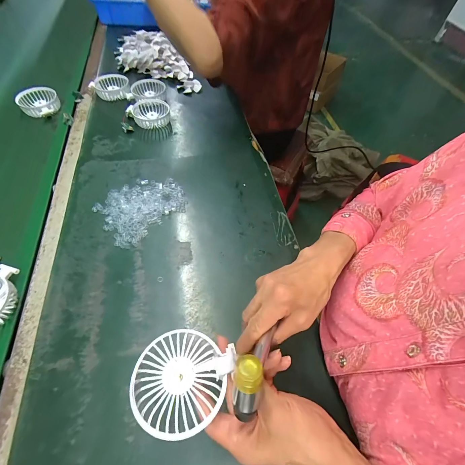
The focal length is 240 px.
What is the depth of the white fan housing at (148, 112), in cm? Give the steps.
Edge pixels: (125, 114), (170, 114)
Physical span ≈ 11.0 cm
Apparent span = 170 − 125 = 45 px
Distance = focal length × physical span ÷ apparent span = 240 × 11.0 ÷ 45 = 58.7 cm
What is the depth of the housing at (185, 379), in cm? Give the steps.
Edge pixels: (197, 330), (160, 439)
Physical span ≈ 11.7 cm
Apparent span = √((197 − 160)² + (439 − 330)²) = 115 px
Distance = focal length × physical span ÷ apparent span = 240 × 11.7 ÷ 115 = 24.4 cm
